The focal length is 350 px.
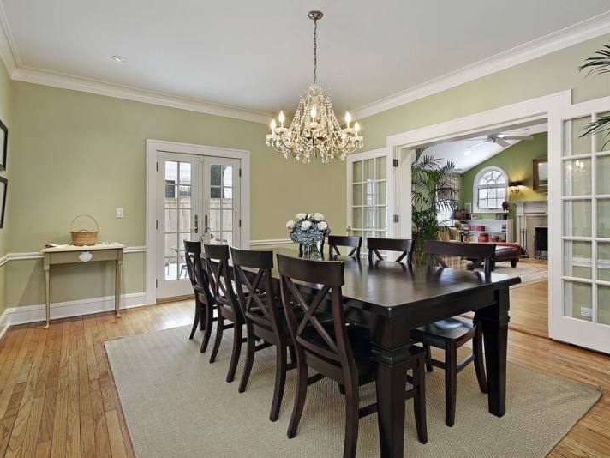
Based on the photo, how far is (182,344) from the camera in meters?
3.05

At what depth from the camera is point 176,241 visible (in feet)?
15.1

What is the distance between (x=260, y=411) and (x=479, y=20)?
321 centimetres

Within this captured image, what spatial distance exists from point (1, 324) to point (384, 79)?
180 inches

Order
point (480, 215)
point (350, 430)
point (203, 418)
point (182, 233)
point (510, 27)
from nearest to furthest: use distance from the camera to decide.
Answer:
1. point (350, 430)
2. point (203, 418)
3. point (510, 27)
4. point (182, 233)
5. point (480, 215)

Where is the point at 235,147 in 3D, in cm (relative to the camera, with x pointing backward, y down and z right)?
(-498, -116, -98)

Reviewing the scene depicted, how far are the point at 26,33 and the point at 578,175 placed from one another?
15.7 feet

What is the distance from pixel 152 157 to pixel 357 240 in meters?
2.80

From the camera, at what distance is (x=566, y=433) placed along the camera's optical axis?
1.74 m

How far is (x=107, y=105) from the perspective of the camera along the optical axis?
413 centimetres

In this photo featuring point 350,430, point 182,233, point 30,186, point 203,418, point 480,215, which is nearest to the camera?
point 350,430

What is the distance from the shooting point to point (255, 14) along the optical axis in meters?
2.68

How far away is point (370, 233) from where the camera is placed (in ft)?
16.4

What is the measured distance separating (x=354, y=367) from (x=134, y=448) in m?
1.13

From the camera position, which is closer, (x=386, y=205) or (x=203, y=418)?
(x=203, y=418)

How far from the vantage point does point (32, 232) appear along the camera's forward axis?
376 centimetres

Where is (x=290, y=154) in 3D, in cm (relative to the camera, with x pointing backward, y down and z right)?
(-523, -111, -22)

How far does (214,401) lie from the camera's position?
2092mm

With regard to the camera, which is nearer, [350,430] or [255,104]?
[350,430]

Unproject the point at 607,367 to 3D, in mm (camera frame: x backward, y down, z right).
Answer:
(-2492, 1008, 2202)

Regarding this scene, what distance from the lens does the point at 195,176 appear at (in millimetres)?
4679

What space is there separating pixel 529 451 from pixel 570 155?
2407 mm

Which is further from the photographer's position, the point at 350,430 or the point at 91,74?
the point at 91,74
